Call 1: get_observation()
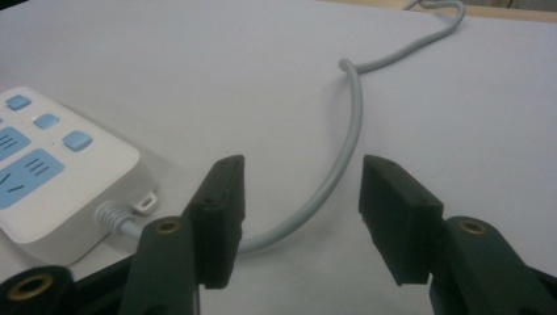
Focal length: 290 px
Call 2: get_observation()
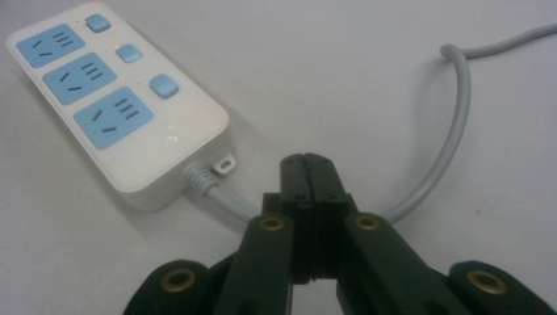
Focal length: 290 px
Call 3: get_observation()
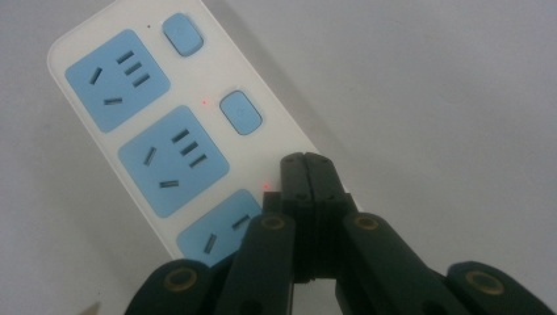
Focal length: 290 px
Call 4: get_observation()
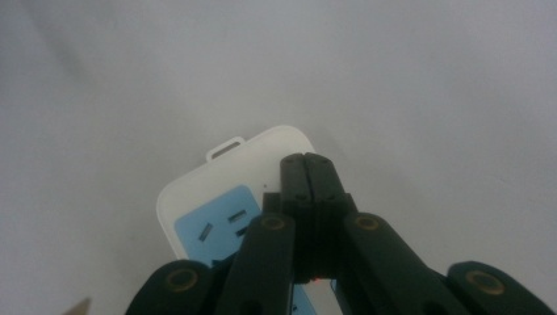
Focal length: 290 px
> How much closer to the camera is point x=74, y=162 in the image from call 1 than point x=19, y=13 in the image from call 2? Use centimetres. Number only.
8.6
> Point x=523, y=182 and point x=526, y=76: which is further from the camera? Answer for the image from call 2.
point x=526, y=76
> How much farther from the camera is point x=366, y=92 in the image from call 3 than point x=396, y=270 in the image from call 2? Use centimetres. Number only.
9.0
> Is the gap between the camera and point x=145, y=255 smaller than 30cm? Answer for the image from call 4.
Yes.
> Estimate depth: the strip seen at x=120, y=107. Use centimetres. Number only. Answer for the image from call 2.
16.3
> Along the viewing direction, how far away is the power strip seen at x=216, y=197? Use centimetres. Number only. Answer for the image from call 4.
11.6
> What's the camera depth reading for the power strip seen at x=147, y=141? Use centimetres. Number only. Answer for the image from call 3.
11.3
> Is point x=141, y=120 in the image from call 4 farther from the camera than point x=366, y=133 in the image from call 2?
No.
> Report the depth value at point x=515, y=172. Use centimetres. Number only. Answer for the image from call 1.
17.7
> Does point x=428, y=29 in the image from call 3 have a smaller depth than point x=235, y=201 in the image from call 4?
No.
